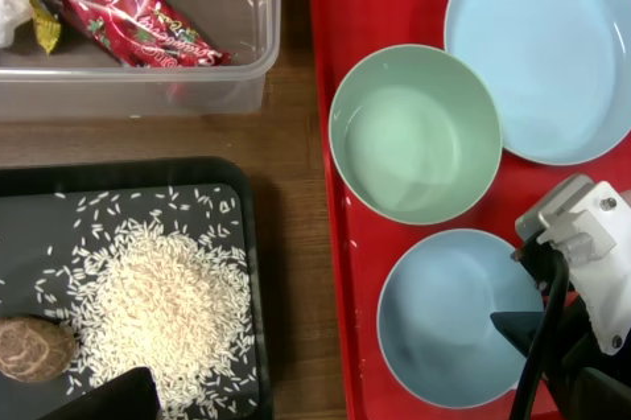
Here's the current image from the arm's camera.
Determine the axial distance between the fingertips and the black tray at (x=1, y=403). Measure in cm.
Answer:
about 12.2 cm
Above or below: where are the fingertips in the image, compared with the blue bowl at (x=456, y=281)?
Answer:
below
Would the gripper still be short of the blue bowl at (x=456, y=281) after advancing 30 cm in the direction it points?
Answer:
no
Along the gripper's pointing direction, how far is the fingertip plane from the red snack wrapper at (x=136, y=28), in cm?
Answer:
about 22.2 cm
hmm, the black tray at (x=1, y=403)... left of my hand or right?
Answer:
left
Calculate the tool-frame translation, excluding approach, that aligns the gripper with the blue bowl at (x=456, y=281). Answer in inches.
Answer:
right 2.7 in; down 4.0 in
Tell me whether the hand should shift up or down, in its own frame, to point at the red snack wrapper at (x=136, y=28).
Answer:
up
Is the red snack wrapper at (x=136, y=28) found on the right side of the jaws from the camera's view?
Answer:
no
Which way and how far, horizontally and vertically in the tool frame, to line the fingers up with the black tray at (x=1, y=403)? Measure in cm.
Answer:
left 23.0 cm; down 13.7 cm
